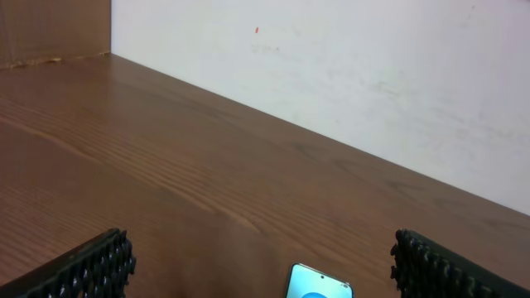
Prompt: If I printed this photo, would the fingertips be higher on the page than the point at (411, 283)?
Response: yes

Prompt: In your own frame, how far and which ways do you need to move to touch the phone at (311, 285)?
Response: right 1.8 in, down 6.7 in, forward 4.5 in

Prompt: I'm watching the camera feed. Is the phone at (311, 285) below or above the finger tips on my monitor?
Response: below

